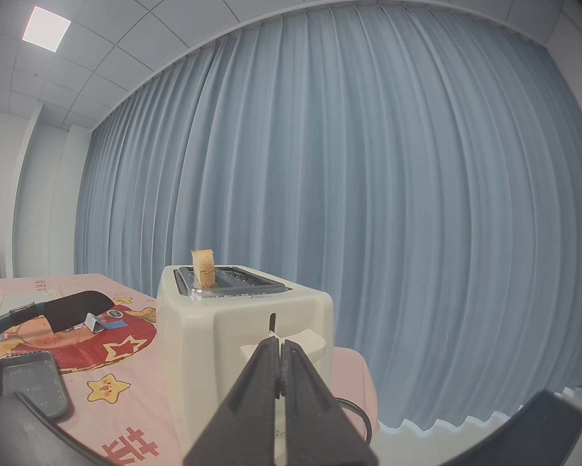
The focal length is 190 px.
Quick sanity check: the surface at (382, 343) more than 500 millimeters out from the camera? Yes
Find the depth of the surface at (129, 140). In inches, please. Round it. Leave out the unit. 62
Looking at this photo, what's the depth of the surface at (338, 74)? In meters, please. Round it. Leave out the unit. 0.90
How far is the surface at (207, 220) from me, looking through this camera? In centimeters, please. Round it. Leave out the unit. 108
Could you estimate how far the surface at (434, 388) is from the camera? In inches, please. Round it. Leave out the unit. 25
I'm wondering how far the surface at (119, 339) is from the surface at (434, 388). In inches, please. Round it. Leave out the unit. 50
